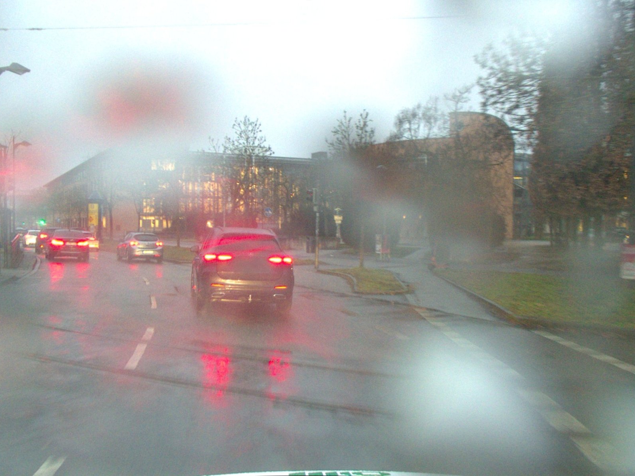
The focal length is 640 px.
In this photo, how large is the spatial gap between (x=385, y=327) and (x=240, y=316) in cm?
256

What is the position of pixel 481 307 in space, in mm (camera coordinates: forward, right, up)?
(14056, 3581, -1441)

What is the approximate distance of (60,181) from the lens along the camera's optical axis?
1903 centimetres

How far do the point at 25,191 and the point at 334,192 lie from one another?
30.9 m

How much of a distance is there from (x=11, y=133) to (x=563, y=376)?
662 inches

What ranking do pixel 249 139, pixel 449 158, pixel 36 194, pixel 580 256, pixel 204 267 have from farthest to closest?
pixel 249 139
pixel 449 158
pixel 580 256
pixel 36 194
pixel 204 267

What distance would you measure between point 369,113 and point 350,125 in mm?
1082

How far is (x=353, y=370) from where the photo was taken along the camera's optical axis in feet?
22.8

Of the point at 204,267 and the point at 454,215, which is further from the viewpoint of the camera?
the point at 454,215

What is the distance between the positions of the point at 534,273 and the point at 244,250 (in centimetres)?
1258

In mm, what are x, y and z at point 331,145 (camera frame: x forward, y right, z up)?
(25542, 562, 3511)

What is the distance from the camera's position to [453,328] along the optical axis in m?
10.7

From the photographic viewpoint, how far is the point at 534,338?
31.9ft

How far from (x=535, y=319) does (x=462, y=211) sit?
27.7 meters

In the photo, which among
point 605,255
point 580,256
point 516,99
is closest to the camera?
point 516,99

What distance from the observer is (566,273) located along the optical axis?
20.4 m

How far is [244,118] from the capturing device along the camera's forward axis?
3779cm

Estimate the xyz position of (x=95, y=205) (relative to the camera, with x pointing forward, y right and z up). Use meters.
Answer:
(63.75, -22.29, 3.11)

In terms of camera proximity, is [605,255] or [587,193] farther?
[605,255]

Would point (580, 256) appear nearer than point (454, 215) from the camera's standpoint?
Yes

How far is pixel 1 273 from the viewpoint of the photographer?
60.3ft

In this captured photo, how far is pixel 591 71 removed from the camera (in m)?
12.6

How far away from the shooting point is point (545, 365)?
7394 mm
